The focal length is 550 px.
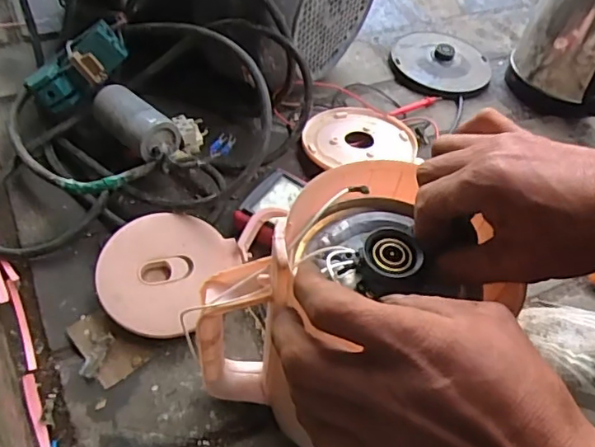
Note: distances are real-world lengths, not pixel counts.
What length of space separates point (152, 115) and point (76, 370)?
10.48 inches

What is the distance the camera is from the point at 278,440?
462 millimetres

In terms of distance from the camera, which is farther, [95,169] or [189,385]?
[95,169]

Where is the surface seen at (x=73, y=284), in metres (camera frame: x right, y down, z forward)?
(-0.219, 0.059, 0.537)

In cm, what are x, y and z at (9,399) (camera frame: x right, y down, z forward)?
(-23.7, 14.5, 45.2)

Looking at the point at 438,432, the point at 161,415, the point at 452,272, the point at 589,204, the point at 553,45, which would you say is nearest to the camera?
the point at 438,432

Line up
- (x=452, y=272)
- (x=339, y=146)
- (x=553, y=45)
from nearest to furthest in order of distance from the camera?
(x=452, y=272) → (x=339, y=146) → (x=553, y=45)

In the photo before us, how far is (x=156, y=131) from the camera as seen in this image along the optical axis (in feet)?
1.883

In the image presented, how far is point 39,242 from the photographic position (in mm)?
568

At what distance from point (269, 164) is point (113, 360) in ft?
0.948

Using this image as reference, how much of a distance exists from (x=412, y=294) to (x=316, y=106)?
1.644ft

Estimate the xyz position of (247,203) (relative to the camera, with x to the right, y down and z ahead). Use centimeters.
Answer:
(-5.2, -2.1, 57.7)

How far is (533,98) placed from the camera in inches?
32.40

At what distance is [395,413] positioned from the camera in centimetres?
24.8

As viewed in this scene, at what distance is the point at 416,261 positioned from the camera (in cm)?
33.0

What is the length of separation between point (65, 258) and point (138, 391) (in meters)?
0.169

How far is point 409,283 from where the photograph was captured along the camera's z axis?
1.058ft

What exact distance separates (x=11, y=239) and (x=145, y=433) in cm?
25.5

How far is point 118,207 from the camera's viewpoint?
61.1cm

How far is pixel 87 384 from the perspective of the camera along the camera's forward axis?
47.5 centimetres

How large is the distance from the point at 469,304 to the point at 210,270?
0.986 feet

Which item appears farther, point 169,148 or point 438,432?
point 169,148

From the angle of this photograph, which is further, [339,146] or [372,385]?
[339,146]
